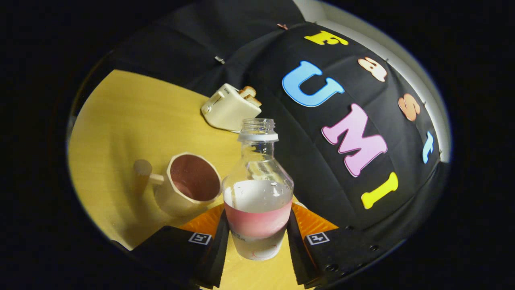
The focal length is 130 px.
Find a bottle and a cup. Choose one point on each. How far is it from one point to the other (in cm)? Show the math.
Bottle: pixel (257, 193), depth: about 8.8 cm
Cup: pixel (188, 185), depth: about 17.4 cm
Offset in the image plane: about 11.2 cm
Depth offset = 17.4 - 8.8 = 8.6 cm
Distance = sqrt(offset in the image plane^2 + depth offset^2) = sqrt(11.2^2 + 8.6^2) = 14.1 cm
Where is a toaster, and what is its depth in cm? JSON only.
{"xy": [229, 108], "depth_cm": 41.4}
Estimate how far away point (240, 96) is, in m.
0.44
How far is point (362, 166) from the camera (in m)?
0.52
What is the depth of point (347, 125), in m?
0.55
